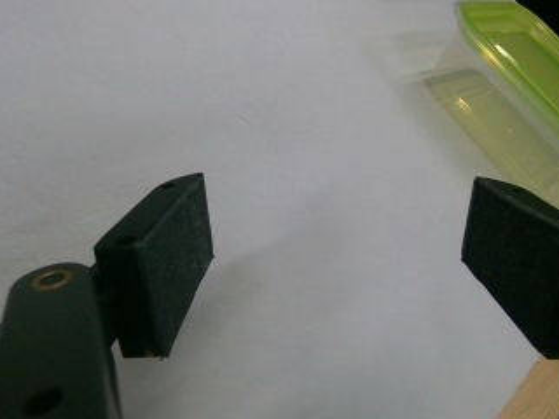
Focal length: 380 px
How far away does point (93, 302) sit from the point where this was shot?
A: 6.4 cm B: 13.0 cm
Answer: A: 6.4 cm
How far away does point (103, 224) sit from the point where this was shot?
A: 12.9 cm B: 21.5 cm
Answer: A: 12.9 cm
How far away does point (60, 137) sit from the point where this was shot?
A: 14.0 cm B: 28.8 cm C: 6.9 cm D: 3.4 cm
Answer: A: 14.0 cm
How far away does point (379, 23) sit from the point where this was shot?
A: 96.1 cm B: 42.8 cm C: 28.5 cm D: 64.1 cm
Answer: C: 28.5 cm
